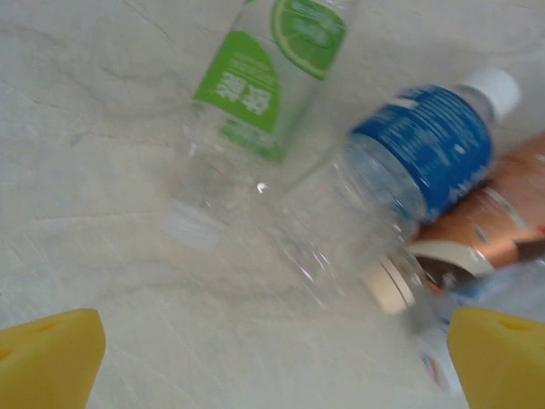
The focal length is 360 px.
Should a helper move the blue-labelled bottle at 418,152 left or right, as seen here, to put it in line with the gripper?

left

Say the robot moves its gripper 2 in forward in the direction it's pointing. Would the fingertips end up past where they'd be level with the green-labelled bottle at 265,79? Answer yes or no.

no

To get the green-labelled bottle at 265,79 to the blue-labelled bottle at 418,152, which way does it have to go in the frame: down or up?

down

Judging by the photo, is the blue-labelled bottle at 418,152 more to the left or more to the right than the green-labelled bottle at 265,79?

right

